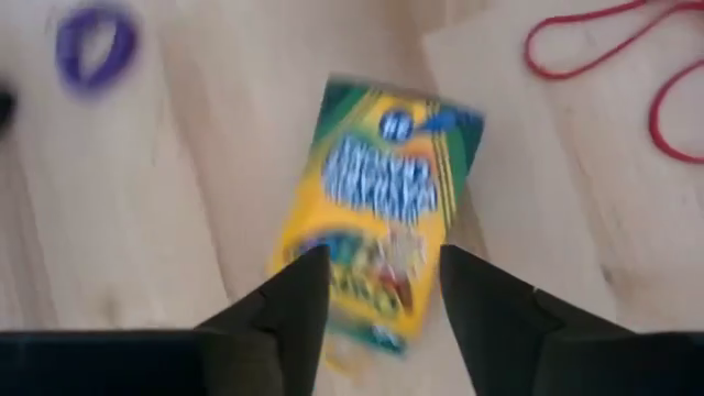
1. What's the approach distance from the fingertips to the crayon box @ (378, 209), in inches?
1.7
